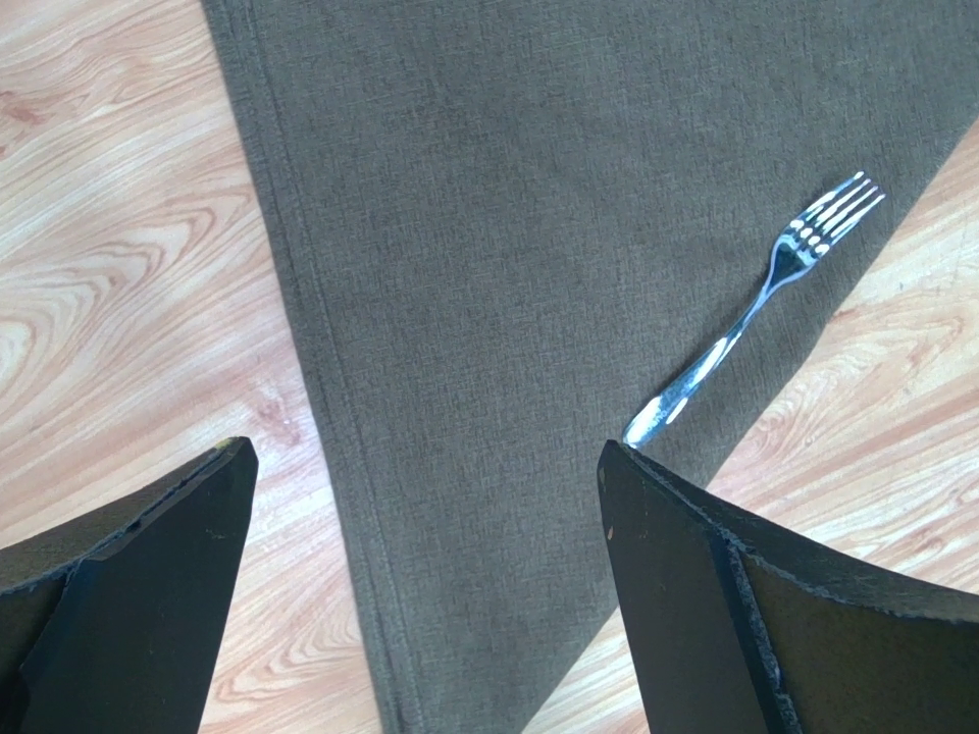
**Question:** In gripper-forward terms, how far away is the fork from the tips? A rough figure will do. Use a full sentence.
**Answer:** Counting only the direction the gripper points, the fork is ahead of the jaw tips by 187 millimetres.

**Question:** Give the horizontal offset in the image from the fingertips to the fork. A rough figure will do. Use a full sentence.
**Answer:** The side offset from the fingertips to the fork works out to 197 millimetres right.

